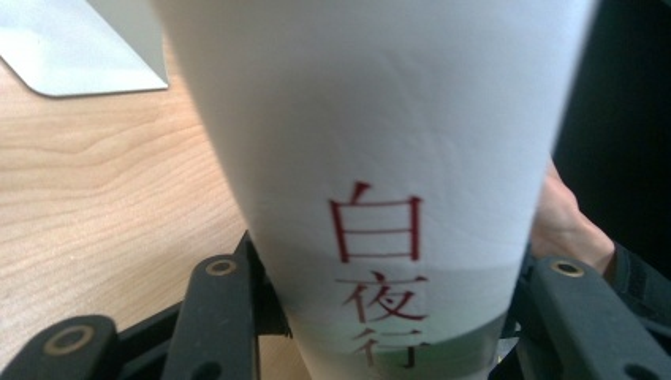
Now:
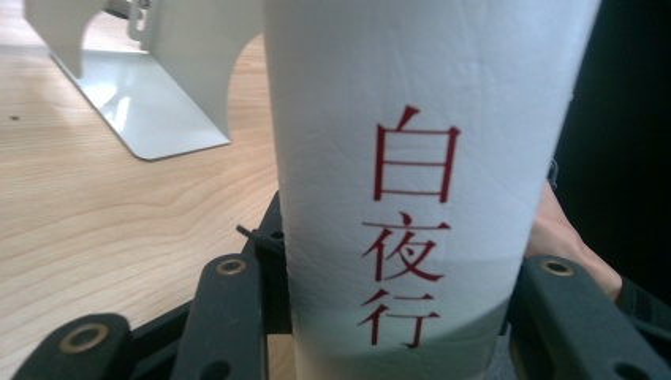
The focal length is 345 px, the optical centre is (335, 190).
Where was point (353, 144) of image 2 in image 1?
moved
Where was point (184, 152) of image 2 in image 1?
[104, 93]
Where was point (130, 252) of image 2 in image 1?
[14, 208]
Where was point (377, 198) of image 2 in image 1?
moved
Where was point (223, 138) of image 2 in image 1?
[159, 82]
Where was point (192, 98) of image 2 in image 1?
[118, 33]
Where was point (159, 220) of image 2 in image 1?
[62, 170]
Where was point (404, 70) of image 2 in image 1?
moved
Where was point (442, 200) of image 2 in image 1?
moved
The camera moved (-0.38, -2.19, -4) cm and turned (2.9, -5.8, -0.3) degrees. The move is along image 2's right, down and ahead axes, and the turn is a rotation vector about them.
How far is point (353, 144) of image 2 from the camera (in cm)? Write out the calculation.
Same point in image 1: it moved, so can't triangulate
Depth by eye ≈ 5.6 cm
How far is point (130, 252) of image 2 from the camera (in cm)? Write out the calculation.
Same point in image 1: (14, 208)
Lens distortion: small
With the camera's turn undone = (14, 208) rotated by (-2.9, 5.8, 0.3) degrees = (73, 222)
Shift in x = 73 - 130 = -57 px
Pixels from centre = 73 - 335 = -262 px
Depth = (focal length * move right - pixels from centre * move ahead) / shift = (345 * (-0.38) - (-262) * (-4)) / (-57) = (-131.1 - 1048) / (-57) = -1179.1 / (-57) = 20.7 cm
